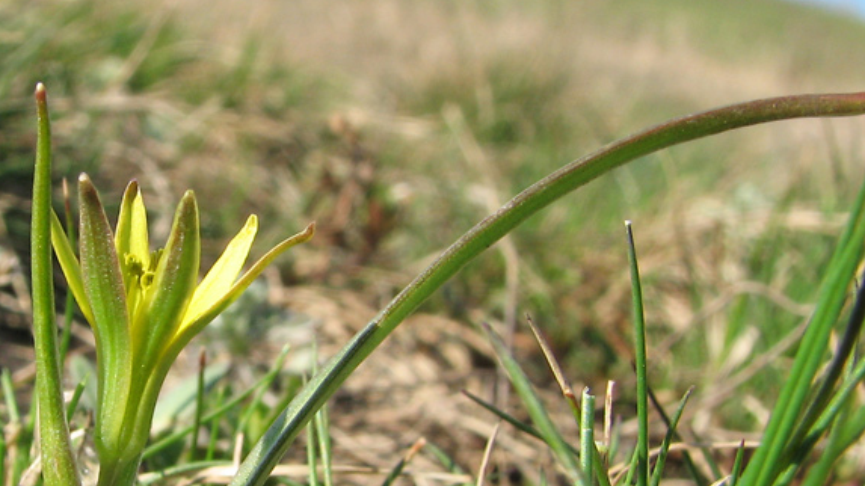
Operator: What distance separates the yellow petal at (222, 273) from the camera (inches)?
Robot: 4.3 inches
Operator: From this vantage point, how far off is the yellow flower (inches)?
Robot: 4.2 inches
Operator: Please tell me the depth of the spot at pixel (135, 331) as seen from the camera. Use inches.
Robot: 4.2 inches
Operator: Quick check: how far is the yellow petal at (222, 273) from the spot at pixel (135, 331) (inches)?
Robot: 0.3 inches
